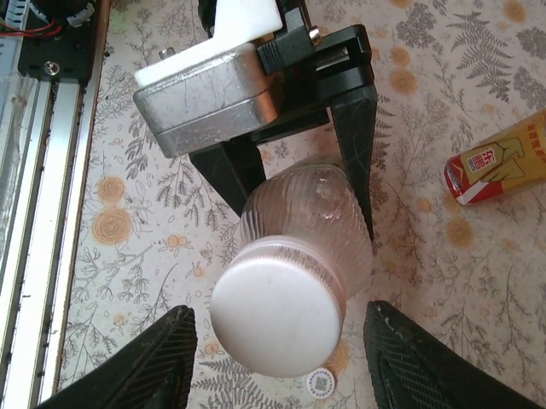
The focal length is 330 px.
A curtain is raised over the photo from its bottom edge. Which of the white cap @ (277, 315) or the printed code gets covered first?
the printed code
If a sensor reports each object's distance from the lens in meters, which reading would be lower, the white cap @ (277, 315) or the printed code?
the white cap
